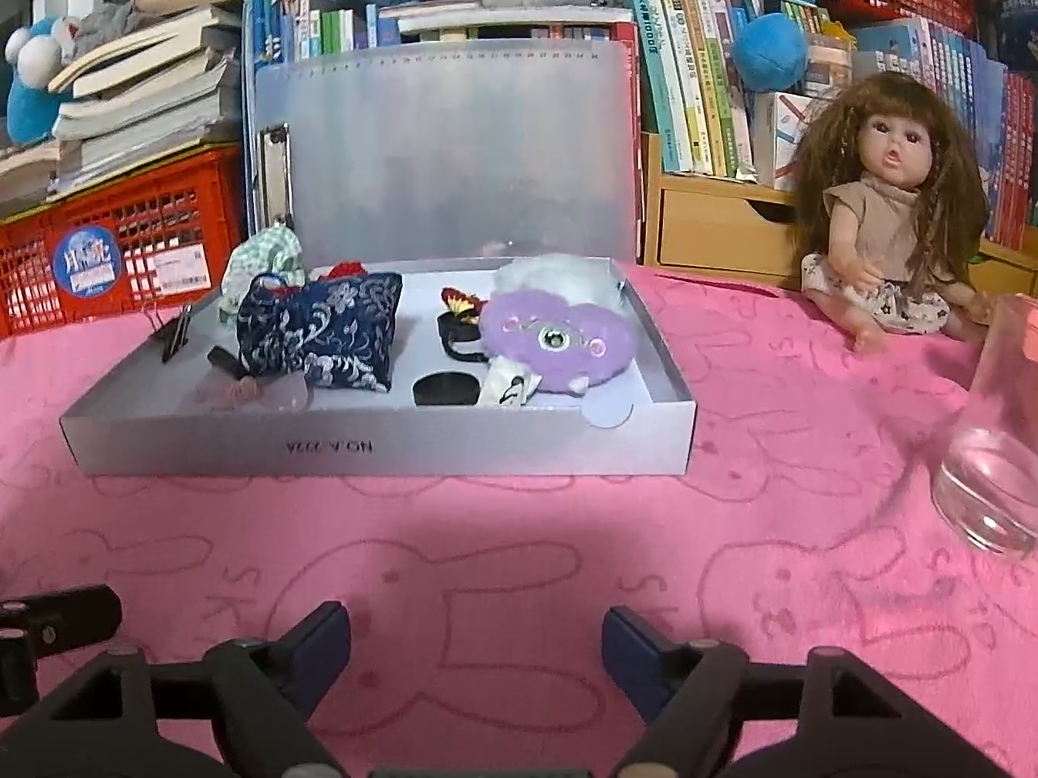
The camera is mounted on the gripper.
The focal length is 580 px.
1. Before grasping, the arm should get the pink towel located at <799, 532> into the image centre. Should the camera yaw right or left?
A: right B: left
A
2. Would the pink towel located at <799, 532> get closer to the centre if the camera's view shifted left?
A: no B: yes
A
